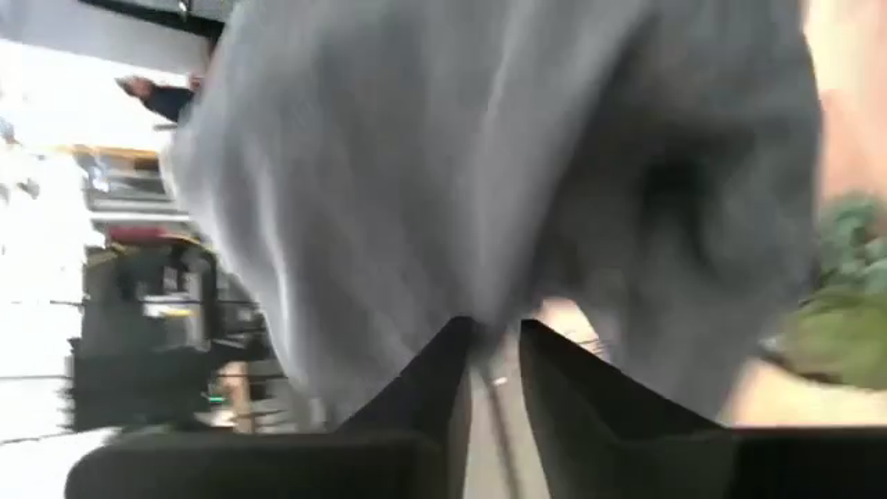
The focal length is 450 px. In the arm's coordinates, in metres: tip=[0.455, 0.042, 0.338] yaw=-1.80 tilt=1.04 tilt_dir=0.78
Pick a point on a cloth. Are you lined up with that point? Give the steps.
Cloth: pixel (445, 160)
Where the gripper would land if lowered vertically: (839, 319)
Gap right in the image: about -0.004 m
Gap up in the image: about 0.042 m
Image right, in the arm's axes = (cos(yaw), sin(yaw)) = (cos(-1.80), sin(-1.80)) = (-0.227, -0.974)
Image up, in the arm's axes = (-sin(yaw), cos(yaw)) = (0.974, -0.227)
Move = gap right * image right + gap up * image up = -0.004 * (-0.227, -0.974) + 0.042 * (0.974, -0.227) = (0.042, -0.006) m
Goal = tip + move = (0.455, 0.042) + (0.042, -0.006) = (0.497, 0.036) m
Distance to move = sqrt(0.042^2 + (-0.006)^2) = 0.042 m
Lined up (within 0.02 m)? 0.042 >= 0.02, so no
